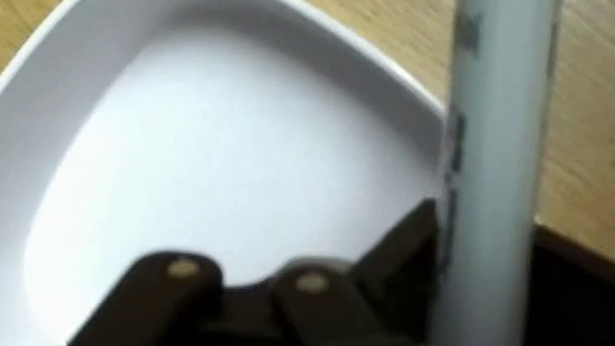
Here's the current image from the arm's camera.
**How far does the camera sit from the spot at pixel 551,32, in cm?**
13.1 cm

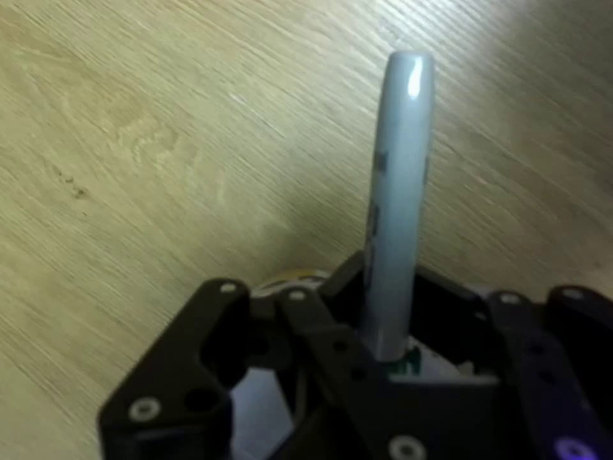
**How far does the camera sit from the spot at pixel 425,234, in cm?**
28.3 cm

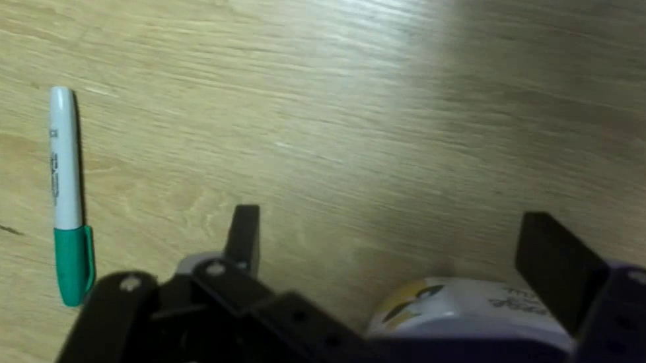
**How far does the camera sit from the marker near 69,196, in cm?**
28.9 cm

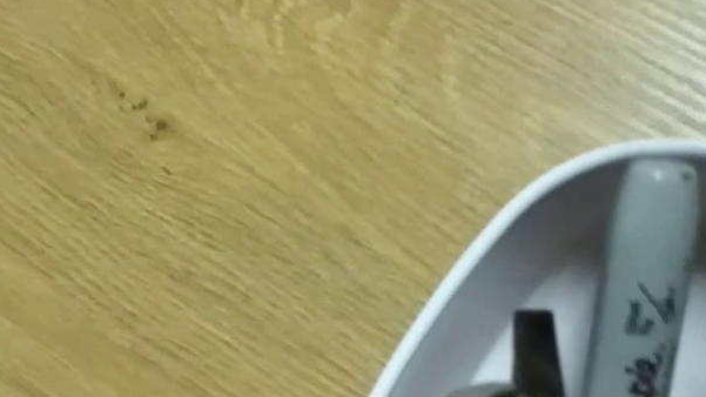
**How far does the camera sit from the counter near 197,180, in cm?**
28.3 cm

